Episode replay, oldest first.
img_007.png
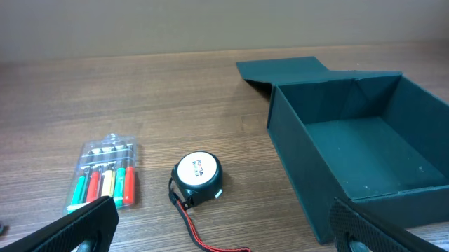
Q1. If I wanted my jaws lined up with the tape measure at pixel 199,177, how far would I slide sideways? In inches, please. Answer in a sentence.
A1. Taken left-right from the claw, the tape measure at pixel 199,177 is located 1.1 in to the left.

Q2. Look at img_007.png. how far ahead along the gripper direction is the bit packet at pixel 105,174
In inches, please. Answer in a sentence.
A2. Moving straight along its axis, the tool tip reaches the level of the bit packet at pixel 105,174 after 5.9 in.

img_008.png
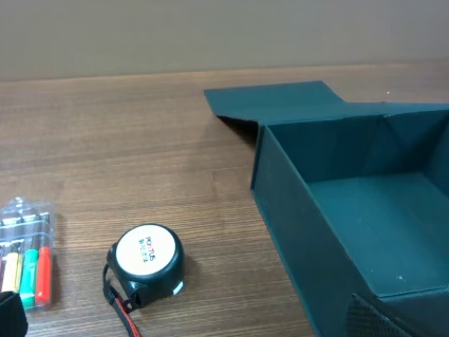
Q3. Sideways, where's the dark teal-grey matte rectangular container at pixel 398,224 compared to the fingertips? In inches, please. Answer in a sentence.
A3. Laterally, the dark teal-grey matte rectangular container at pixel 398,224 lies away from the gripper tips by 7.9 in to the right.

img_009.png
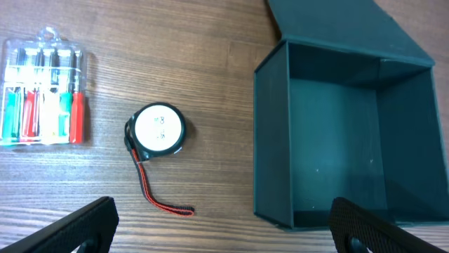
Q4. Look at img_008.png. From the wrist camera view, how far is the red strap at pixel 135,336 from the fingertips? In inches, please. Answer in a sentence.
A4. The gap between the jaw tips and the red strap at pixel 135,336 is about 6.3 in.

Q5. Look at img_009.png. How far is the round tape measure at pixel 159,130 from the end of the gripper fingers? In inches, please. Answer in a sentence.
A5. From the end effector fingertips to the round tape measure at pixel 159,130 it is 5.7 in.

